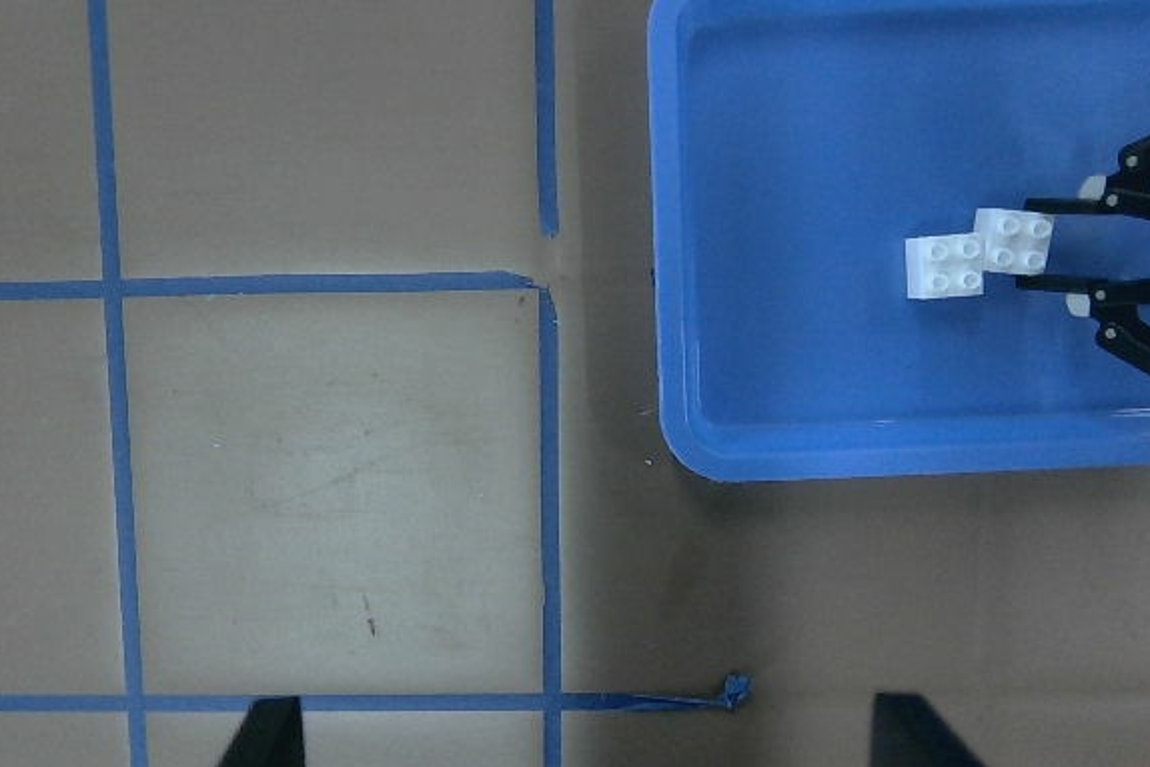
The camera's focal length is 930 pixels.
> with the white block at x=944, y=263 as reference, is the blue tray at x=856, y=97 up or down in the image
Up
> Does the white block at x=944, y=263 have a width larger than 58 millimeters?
No
